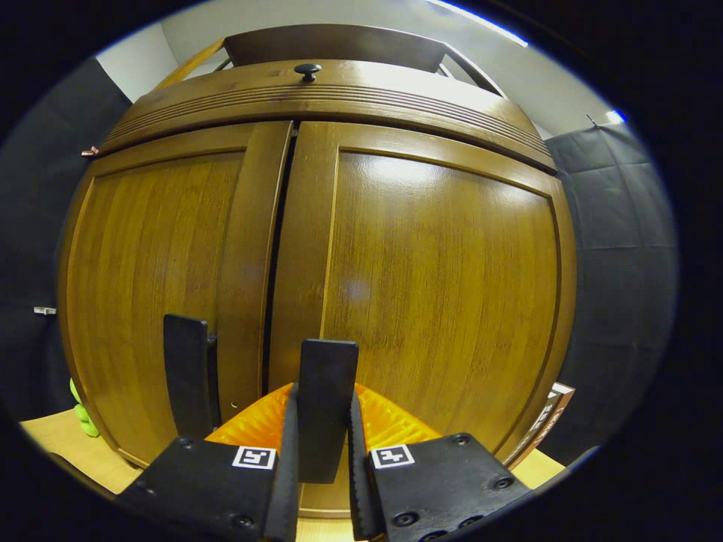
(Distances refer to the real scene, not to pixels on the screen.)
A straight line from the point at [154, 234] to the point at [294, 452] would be 19 cm long.
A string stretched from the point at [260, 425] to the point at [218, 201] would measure 17 cm.
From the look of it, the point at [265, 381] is 14 cm from the camera.
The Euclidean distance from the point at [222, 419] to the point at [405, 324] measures 16 cm.
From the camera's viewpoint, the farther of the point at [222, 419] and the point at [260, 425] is the point at [222, 419].
